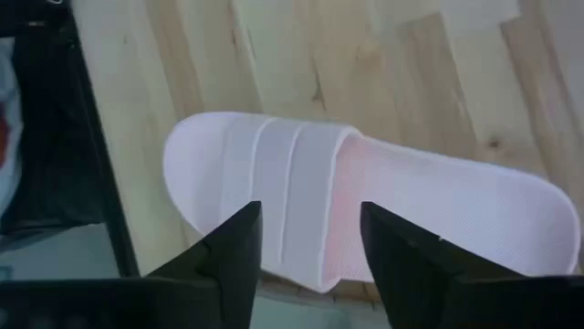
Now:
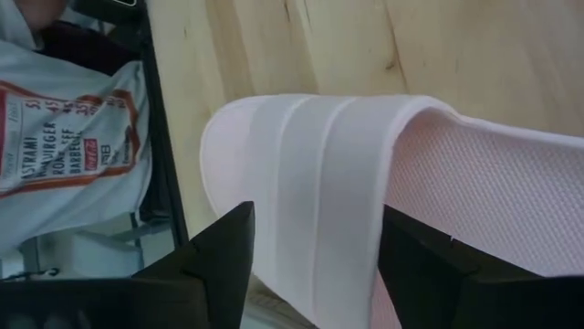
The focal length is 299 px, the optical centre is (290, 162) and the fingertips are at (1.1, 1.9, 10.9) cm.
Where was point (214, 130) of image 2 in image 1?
[179, 138]
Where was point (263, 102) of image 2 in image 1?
[232, 119]
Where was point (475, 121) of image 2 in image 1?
[375, 141]
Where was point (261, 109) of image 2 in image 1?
[232, 125]
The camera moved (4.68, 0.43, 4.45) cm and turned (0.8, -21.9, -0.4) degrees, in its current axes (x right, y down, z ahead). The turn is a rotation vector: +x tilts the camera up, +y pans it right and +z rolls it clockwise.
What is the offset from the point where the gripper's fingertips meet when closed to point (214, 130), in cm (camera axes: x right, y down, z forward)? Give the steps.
In image 1: (179, 138)
Lens distortion: small
Without the rotation = (179, 138) rotated by (-0.8, 21.9, 0.4) degrees = (298, 143)
Shift in x = 298 - 214 = 84 px
Pixels from centre = 298 - 290 = 8 px
Depth = (focal length * move right - pixels from centre * move ahead) / shift = (299 * 4.68 - 8 * 4.45) / 84 = (1399.32 - 35.6) / 84 = 1363.72 / 84 = 16.2 cm
Right of the camera = (x - centre x) * depth / focal length = (214 - 290) * 16.2 / 299 = -4.1 cm
Down from the camera = (y - centre y) * depth / focal length = (130 - 162) * 16.2 / 299 = -1.7 cm
Offset = (right, down, depth) - fingertips = (-4.1, -1.7, 16.2) - (1.1, 1.9, 10.9) = (-5.2, -3.6, 5.3) cm
If I closed now, would that point be between the fingertips? no
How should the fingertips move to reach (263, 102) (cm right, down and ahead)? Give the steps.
In image 1: (232, 119)
Lens distortion: small
Without the rotation = (232, 119) rotated by (-0.8, 21.9, 0.4) degrees = (348, 123)
Shift in x = 348 - 263 = 85 px
Pixels from centre = 348 - 290 = 58 px
Depth = (focal length * move right - pixels from centre * move ahead) / shift = (299 * 4.68 - 58 * 4.45) / 85 = (1399.32 - 258.1) / 85 = 1141.22 / 85 = 13.4 cm
Right of the camera = (x - centre x) * depth / focal length = (263 - 290) * 13.4 / 299 = -1.2 cm
Down from the camera = (y - centre y) * depth / focal length = (102 - 162) * 13.4 / 299 = -2.7 cm
Offset = (right, down, depth) - fingertips = (-1.2, -2.7, 13.4) - (1.1, 1.9, 10.9) = (-2.3, -4.6, 2.5) cm
If I closed now, would that point be between the fingertips? no
